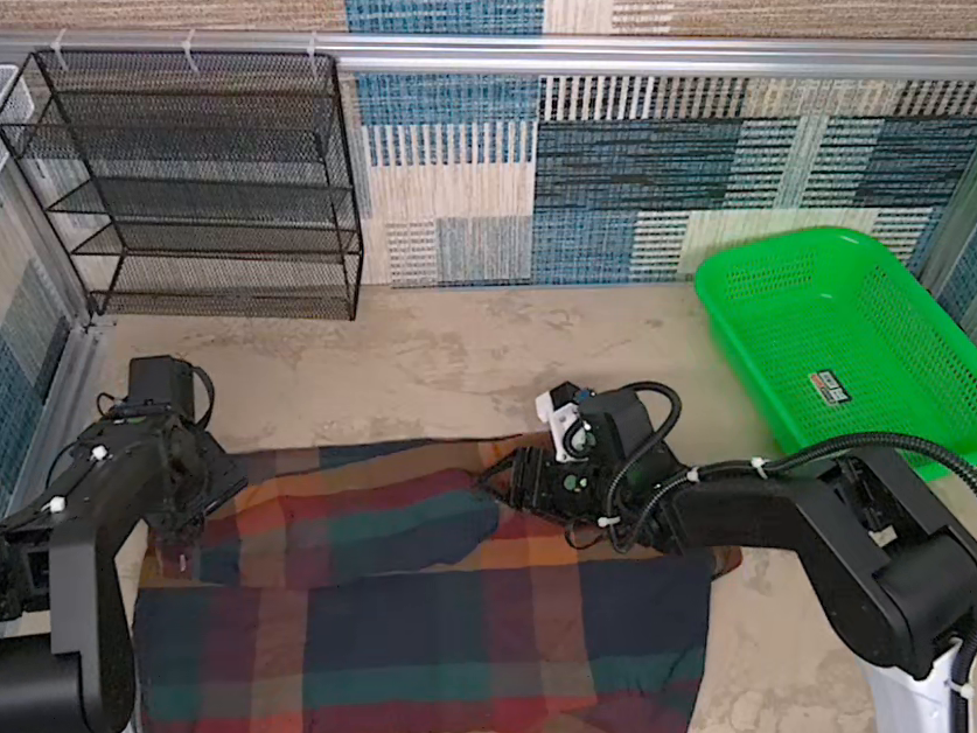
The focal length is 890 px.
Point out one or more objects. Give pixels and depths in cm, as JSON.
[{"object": "black wire mesh shelf", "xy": [173, 182], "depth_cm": 112.8}]
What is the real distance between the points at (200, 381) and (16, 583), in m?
0.331
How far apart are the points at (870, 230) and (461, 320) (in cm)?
57.2
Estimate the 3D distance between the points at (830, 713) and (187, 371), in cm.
70.4
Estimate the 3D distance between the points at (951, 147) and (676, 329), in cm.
40.6
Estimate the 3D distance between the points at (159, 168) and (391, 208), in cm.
29.5
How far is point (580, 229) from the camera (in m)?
1.210
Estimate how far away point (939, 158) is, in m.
1.129
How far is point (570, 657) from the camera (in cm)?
90.3
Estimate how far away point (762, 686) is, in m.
0.884
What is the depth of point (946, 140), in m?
1.107
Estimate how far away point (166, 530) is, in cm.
87.3
